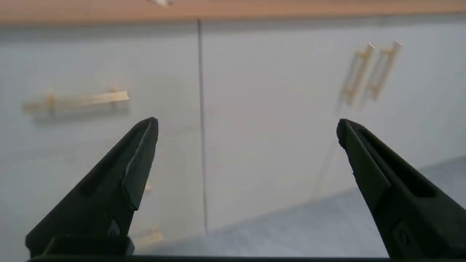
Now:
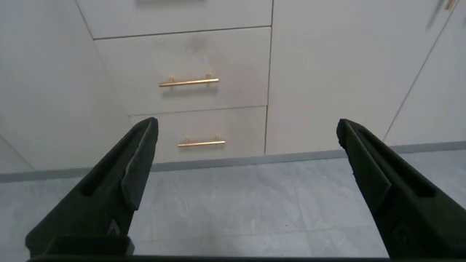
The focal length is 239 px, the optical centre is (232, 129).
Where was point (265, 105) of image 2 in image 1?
[204, 191]
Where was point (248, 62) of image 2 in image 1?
[182, 157]
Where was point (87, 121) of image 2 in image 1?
out of view
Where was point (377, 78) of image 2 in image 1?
[301, 151]
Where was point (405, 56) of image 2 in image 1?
[320, 132]
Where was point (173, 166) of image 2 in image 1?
out of view
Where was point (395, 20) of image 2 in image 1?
[309, 108]
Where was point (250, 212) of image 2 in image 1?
out of view
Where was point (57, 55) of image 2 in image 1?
out of view
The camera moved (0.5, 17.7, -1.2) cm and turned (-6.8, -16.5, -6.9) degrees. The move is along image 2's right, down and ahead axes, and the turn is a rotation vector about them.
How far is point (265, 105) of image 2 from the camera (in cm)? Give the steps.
In image 1: (204, 191)
Lens distortion: small
Without the rotation = (204, 191) rotated by (6.8, 16.5, 6.9) degrees = (268, 162)
Parallax in y = 162 - 105 = 57 px
Pixels from centre = 162 - 129 = 33 px
Depth = (focal length * move down - pixels from centre * move ahead) / parallax = (239 * 17.7 - 33 * (-1.2)) / 57 = (4230.3 - (-39.6)) / 57 = 4269.9 / 57 = 74.9 cm
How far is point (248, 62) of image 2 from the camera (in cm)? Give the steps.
In image 1: (182, 157)
Lens distortion: small
Without the rotation = (182, 157) rotated by (6.8, 16.5, 6.9) degrees = (250, 126)
Parallax in y = 126 - 62 = 64 px
Pixels from centre = 126 - 129 = -3 px
Depth = (focal length * move down - pixels from centre * move ahead) / parallax = (239 * 17.7 - (-3) * (-1.2)) / 64 = (4230.3 - 3.6) / 64 = 4226.7 / 64 = 66.0 cm
